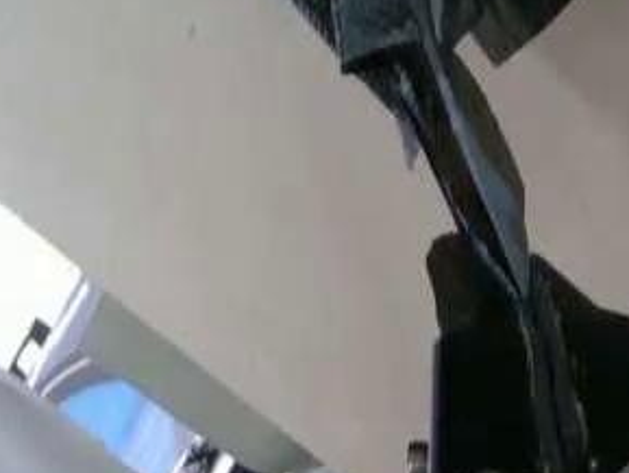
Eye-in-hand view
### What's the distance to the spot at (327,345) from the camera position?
0.65 metres

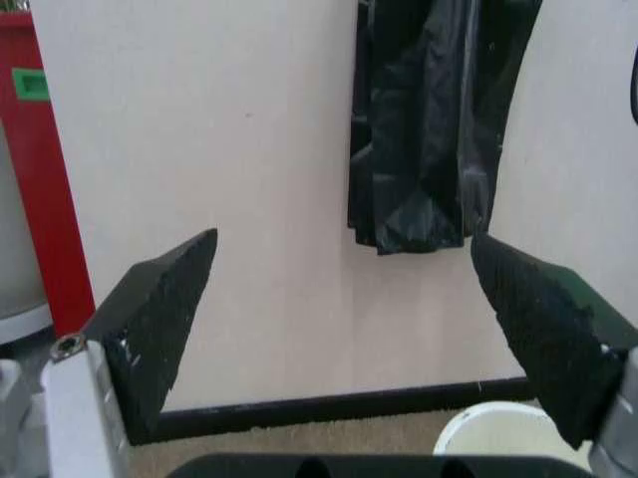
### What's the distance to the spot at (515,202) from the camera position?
0.62 metres

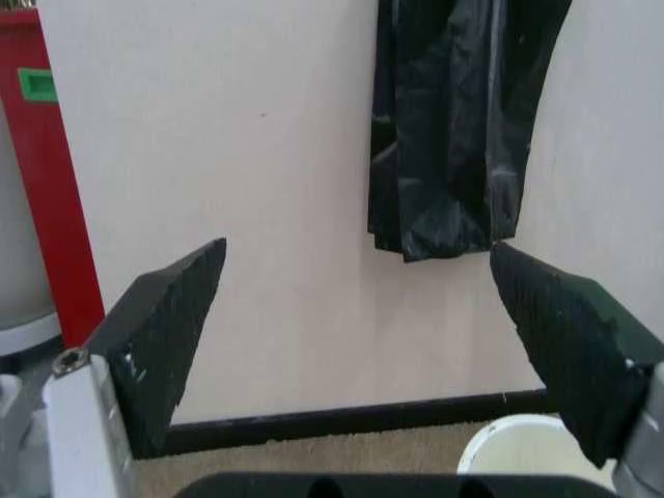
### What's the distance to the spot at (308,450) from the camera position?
0.69 metres

